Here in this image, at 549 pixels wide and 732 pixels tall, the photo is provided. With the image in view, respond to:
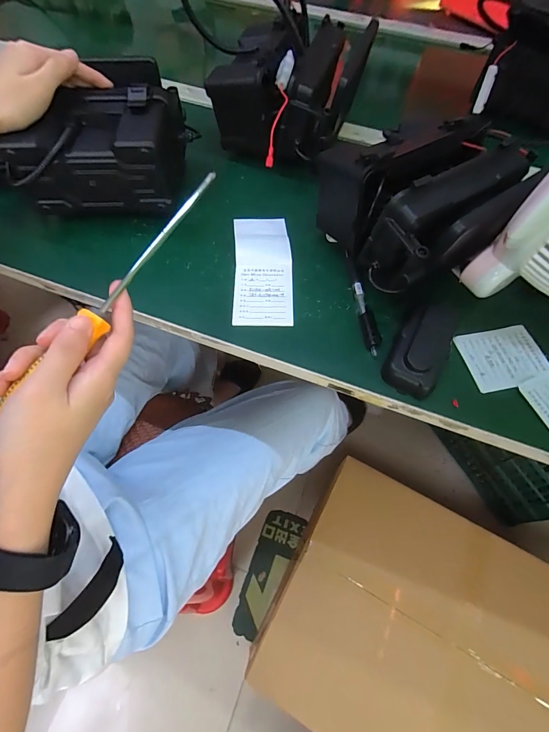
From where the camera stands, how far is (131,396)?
1.827 ft

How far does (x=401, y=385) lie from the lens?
339 mm

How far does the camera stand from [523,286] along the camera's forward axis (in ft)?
1.31

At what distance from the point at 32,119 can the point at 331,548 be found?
0.78m

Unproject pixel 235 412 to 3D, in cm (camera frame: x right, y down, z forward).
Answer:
(-5.9, 7.0, 53.6)

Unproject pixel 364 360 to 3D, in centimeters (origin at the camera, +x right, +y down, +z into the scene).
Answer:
(9.1, -0.5, 35.9)

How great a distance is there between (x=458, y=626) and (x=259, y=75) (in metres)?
0.91

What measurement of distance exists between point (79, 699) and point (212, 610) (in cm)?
30.3

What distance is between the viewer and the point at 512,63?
522 mm

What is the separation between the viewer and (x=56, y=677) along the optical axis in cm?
31.6

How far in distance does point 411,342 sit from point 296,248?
0.18 metres

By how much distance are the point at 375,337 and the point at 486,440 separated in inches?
5.60

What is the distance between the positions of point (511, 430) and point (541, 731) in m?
0.61

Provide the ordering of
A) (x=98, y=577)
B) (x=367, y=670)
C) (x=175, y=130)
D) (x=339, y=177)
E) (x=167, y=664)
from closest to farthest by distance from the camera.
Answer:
1. (x=98, y=577)
2. (x=339, y=177)
3. (x=175, y=130)
4. (x=367, y=670)
5. (x=167, y=664)

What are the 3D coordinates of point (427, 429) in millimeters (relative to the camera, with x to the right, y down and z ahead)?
(453, 188, 1045)

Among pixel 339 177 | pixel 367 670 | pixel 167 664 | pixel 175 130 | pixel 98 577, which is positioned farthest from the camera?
pixel 167 664

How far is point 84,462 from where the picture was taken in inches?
16.17

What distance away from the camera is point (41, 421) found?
0.662 ft

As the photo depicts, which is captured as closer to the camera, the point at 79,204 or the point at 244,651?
the point at 79,204

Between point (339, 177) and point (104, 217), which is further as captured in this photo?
point (104, 217)

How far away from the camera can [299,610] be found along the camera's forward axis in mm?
648

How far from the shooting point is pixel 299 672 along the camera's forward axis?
1.947ft

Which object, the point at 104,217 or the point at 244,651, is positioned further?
the point at 244,651
